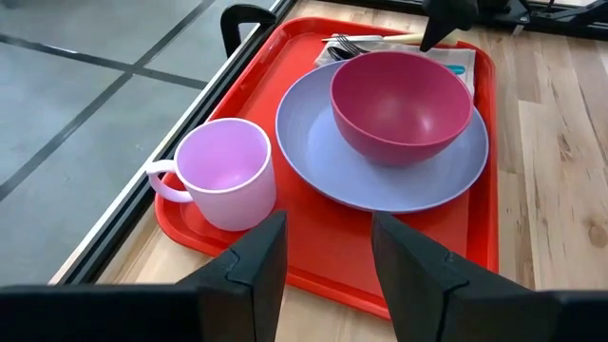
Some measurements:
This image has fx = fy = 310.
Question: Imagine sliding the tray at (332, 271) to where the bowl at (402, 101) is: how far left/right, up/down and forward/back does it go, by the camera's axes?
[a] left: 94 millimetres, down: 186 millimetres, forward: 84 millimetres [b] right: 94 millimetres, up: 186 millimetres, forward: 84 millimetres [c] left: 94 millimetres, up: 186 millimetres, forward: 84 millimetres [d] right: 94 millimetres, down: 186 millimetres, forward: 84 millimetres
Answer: [b]

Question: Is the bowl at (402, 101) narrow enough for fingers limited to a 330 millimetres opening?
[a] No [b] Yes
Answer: [b]

